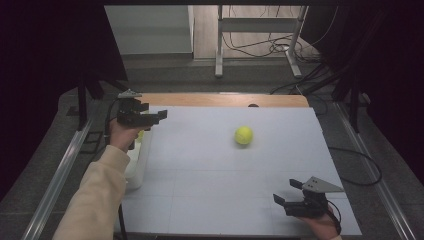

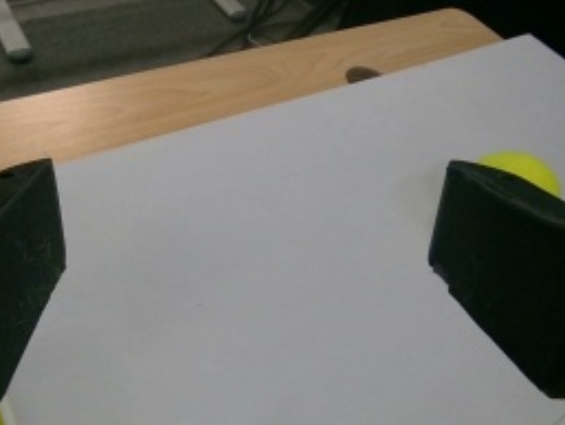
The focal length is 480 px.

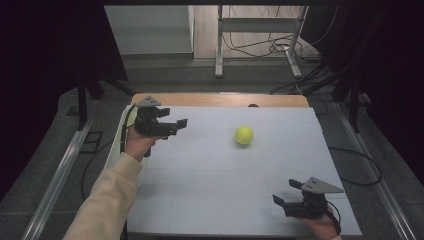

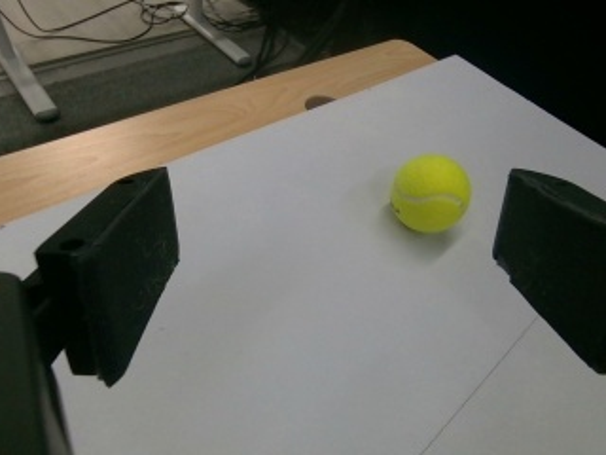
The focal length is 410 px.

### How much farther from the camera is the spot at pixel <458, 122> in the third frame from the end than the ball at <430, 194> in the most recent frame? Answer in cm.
16.1 cm

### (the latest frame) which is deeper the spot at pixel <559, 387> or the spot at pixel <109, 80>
the spot at pixel <109, 80>

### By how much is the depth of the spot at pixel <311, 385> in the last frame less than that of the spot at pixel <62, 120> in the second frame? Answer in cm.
11.3 cm

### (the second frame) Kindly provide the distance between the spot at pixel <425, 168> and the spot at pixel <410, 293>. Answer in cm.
13.3 cm

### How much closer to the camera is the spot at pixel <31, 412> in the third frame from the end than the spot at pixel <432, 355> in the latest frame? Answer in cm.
6.8 cm

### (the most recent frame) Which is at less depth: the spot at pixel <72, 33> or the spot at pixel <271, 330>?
the spot at pixel <271, 330>

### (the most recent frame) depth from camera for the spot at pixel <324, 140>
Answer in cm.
42.9 cm

